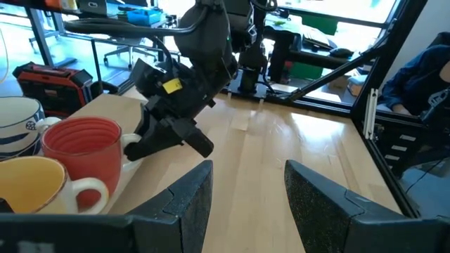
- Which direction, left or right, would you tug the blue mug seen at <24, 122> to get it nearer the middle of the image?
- Right.
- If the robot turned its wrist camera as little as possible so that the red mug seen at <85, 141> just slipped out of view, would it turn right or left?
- Right.
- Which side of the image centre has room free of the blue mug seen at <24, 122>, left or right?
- Right.
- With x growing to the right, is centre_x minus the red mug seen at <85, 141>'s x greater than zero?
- Yes.
